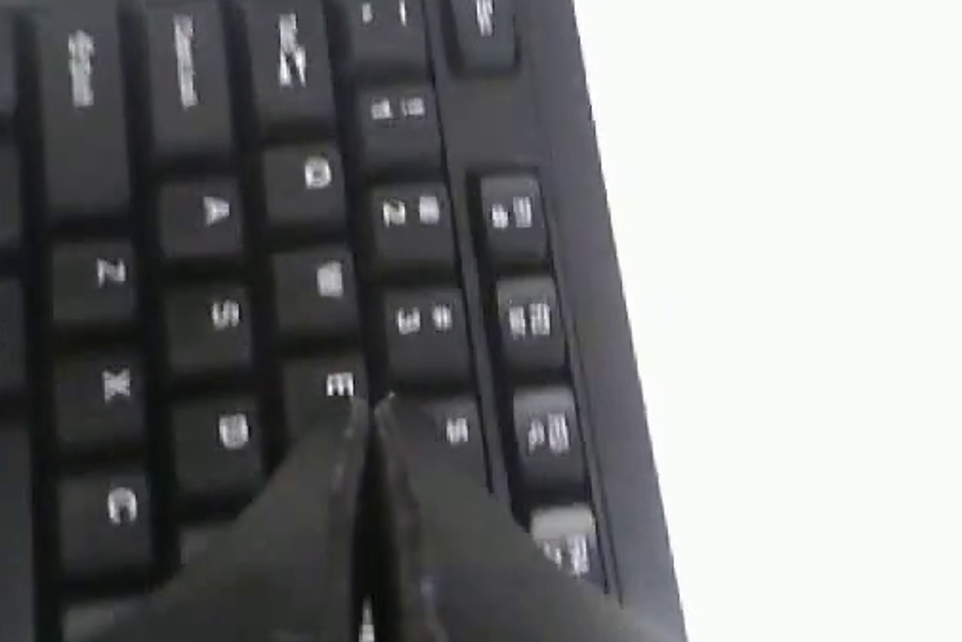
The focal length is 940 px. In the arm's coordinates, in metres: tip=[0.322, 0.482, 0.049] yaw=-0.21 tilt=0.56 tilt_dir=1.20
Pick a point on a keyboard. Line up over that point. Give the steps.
Keyboard: at (153, 220)
Where the gripper would land: (328, 488)
Error right in the image ≈ -0.034 m
Error up in the image ≈ 0.047 m
Image right, in the arm's axes = (cos(yaw), sin(yaw)) = (cos(-0.21), sin(-0.21)) = (0.978, -0.208)
Image up, in the arm's axes = (-sin(yaw), cos(yaw)) = (0.208, 0.978)
Move = error right × image right + error up × image up = -0.034 × (0.978, -0.208) + 0.047 × (0.208, 0.978) = (-0.023, 0.053) m
Goal = tip + move = (0.322, 0.482) + (-0.023, 0.053) = (0.299, 0.535) m
Length of the move = √((-0.023)² + 0.053²) = 0.058 m
Lined up before moving (within 0.02 m)? 0.058 ≥ 0.02, so no
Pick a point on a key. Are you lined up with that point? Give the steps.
Key: at (81, 111)
Where the gripper would land: (328, 488)
Error right in the image ≈ -0.047 m
Error up in the image ≈ 0.068 m
Image right, in the arm's axes = (cos(yaw), sin(yaw)) = (cos(-0.21), sin(-0.21)) = (0.978, -0.208)
Image up, in the arm's axes = (-sin(yaw), cos(yaw)) = (0.208, 0.978)
Move = error right × image right + error up × image up = -0.047 × (0.978, -0.208) + 0.068 × (0.208, 0.978) = (-0.032, 0.076) m
Goal = tip + move = (0.322, 0.482) + (-0.032, 0.076) = (0.290, 0.558) m
Length of the move = √((-0.032)² + 0.076²) = 0.082 m
Lined up (within 0.02 m)? 0.082 ≥ 0.02, so no
